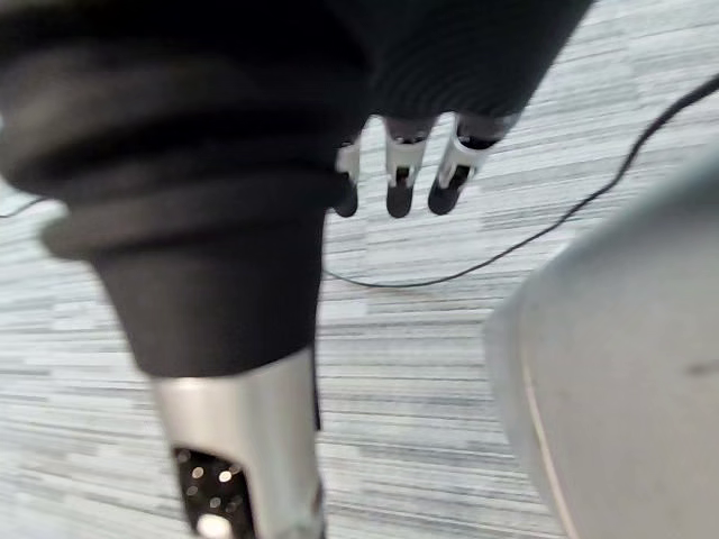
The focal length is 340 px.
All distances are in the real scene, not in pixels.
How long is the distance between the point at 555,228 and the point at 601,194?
0.085 meters

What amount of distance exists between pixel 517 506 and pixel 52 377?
112.2cm

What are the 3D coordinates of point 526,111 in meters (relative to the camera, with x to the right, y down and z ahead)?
(0.326, -0.317, 0.627)

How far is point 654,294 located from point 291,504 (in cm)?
16.8

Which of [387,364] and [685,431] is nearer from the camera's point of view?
[685,431]

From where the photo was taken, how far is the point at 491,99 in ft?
0.280

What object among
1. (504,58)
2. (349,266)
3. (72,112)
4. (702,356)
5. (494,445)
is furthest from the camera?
(349,266)

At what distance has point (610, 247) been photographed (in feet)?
0.504

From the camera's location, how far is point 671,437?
5.66 inches

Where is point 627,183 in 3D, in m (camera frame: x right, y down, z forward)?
(0.438, -0.157, 0.532)

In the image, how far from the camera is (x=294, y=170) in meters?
0.052

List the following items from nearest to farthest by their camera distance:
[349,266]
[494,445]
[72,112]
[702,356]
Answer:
[72,112], [702,356], [494,445], [349,266]

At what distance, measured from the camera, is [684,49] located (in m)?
0.541

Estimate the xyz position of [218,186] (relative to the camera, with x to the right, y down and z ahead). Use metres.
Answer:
(-0.019, -0.013, 0.048)

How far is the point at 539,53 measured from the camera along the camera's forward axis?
0.072 metres

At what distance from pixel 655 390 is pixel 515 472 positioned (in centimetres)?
45.9

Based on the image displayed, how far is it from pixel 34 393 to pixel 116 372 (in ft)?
1.133

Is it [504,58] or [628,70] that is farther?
[628,70]

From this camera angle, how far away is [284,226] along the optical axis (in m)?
0.051

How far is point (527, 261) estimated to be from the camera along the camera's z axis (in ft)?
1.869

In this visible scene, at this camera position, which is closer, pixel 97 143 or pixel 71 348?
pixel 97 143

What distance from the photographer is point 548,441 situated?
194mm

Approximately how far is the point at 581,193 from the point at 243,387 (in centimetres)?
66.5
